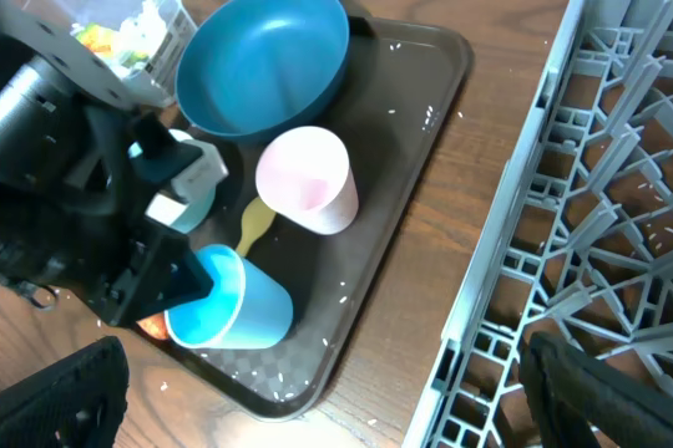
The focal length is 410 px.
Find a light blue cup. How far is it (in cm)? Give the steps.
Pixel: (238, 319)
Edges: (213, 347), (254, 266)
Span in the image = sqrt((254 - 213)^2 + (347 - 266)^2) = 91 px
Physical span ≈ 6.2 cm
Distance from the camera = focal length * physical span / span in the image = 410 * 6.2 / 91 = 27.9 cm
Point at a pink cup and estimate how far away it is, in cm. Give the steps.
Pixel: (304, 176)
Edges: (292, 219), (334, 134)
Span in the image = sqrt((334 - 292)^2 + (219 - 134)^2) = 95 px
Physical span ≈ 7.5 cm
Distance from the camera = focal length * physical span / span in the image = 410 * 7.5 / 95 = 32.4 cm
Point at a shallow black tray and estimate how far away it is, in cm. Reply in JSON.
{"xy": [404, 79], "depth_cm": 41.6}
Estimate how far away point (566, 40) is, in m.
0.27
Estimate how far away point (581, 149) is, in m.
0.32
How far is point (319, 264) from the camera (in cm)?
37.4
